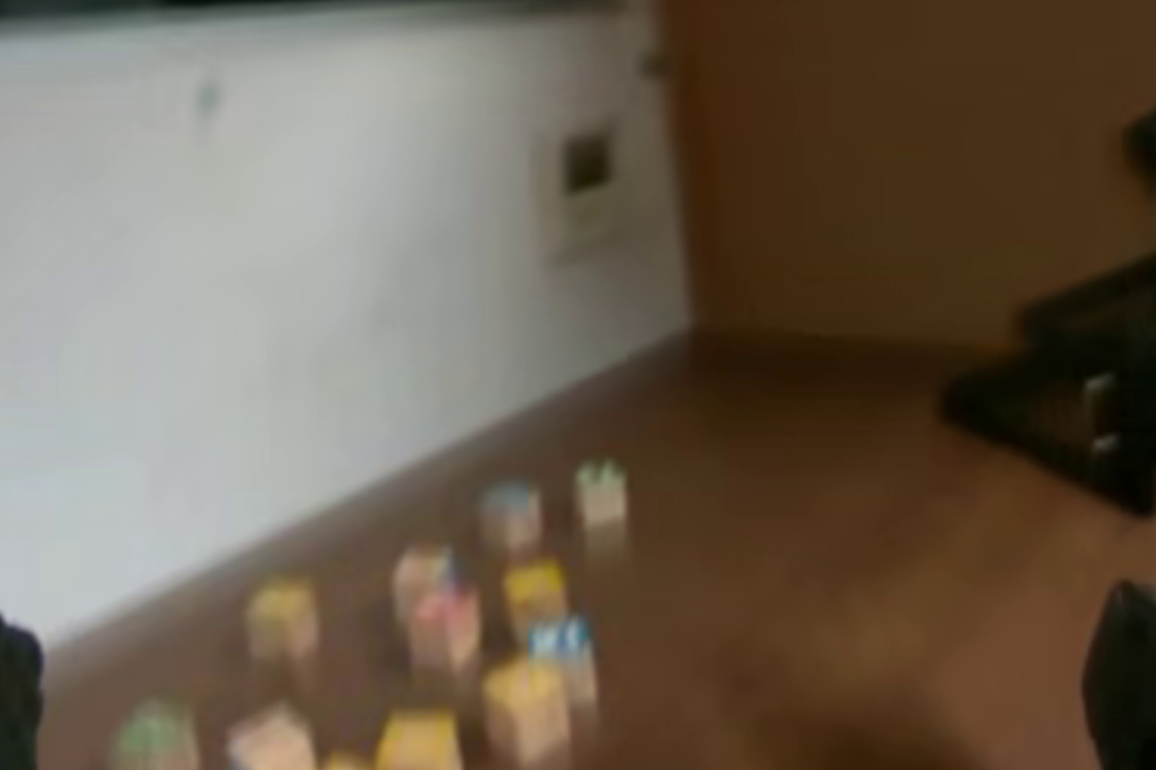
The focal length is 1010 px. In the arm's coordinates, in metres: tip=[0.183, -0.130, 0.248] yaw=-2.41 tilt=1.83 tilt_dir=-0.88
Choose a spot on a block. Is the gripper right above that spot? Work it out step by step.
Block: at (270, 749)
Where the gripper would land: below the image
Error right in the image ~ -0.164 m
Error up in the image ~ 0.343 m
Image right, in the arm's axes = (cos(yaw), sin(yaw)) = (cos(-2.41), sin(-2.41)) = (-0.744, -0.668)
Image up, in the arm's axes = (-sin(yaw), cos(yaw)) = (0.668, -0.744)
Move = error right * image right + error up * image up = -0.164 * (-0.744, -0.668) + 0.343 * (0.668, -0.744) = (0.351, -0.146) m
Target = tip + move = (0.183, -0.130) + (0.351, -0.146) = (0.534, -0.276) m
Distance to move = sqrt(0.351**2 + (-0.146)**2) = 0.380 m
Lined up (within 0.02 m)? 0.380 >= 0.02, so no
